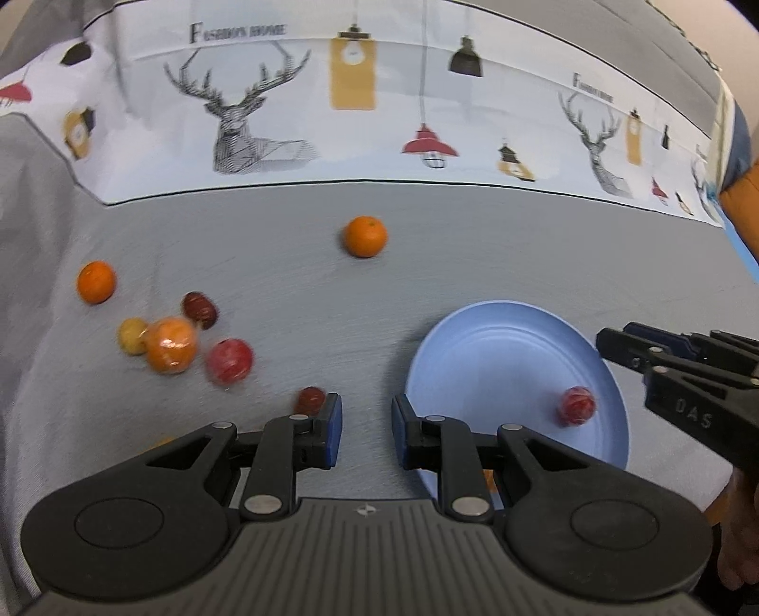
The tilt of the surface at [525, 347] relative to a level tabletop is 9 deg.
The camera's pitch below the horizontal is 54 deg.
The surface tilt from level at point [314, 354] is 0 deg.
